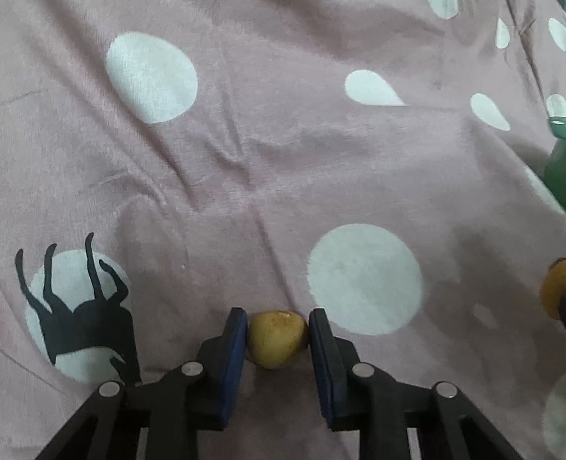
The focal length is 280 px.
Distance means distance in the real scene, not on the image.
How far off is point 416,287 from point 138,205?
0.530 ft

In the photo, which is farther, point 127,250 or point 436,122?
point 436,122

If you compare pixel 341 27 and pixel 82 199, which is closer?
pixel 82 199

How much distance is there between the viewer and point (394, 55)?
0.762 ft

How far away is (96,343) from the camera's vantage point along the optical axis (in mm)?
109

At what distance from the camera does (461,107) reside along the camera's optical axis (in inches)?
10.79

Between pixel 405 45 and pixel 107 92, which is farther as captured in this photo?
pixel 405 45

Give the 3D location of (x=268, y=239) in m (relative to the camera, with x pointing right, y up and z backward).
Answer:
(-0.009, -0.006, -0.166)

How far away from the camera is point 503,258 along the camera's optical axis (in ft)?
0.49

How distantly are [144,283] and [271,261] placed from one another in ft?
0.24

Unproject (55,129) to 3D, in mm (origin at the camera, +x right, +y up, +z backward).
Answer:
(-131, 61, -112)

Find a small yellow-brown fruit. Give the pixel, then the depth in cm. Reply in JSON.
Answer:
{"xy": [277, 339], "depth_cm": 10.7}

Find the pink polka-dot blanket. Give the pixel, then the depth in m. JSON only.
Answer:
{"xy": [280, 155], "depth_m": 0.180}

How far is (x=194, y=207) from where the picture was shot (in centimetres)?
17.1

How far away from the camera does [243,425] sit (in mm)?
103

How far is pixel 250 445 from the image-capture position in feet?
0.32

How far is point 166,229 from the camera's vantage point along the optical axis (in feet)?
0.45

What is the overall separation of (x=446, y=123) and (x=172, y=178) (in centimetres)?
22.7
